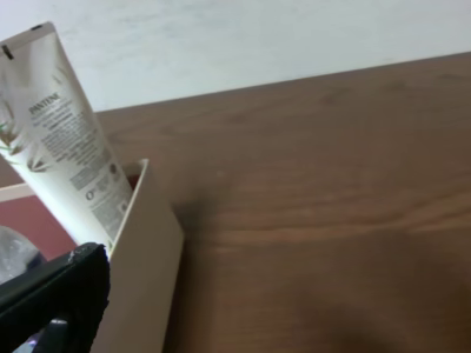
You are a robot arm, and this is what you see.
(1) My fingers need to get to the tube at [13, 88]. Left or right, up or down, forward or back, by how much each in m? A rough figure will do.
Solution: In the tool frame, the tube at [13, 88] is offset from the fingertips by 0.16 m to the left, 0.01 m up and 0.14 m forward.
